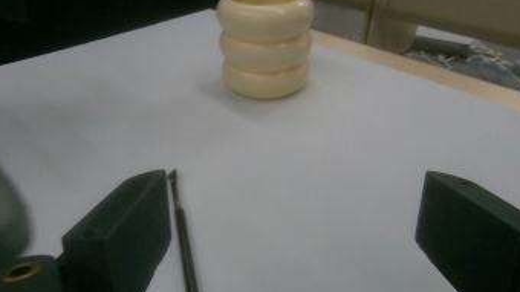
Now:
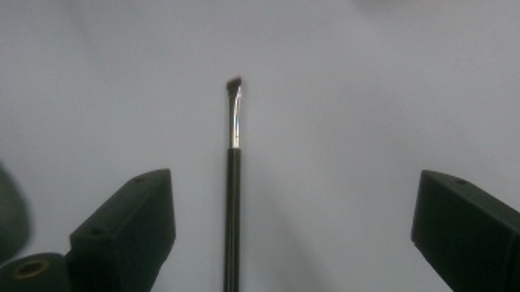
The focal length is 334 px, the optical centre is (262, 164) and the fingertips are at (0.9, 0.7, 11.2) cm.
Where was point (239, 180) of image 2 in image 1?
[186, 229]
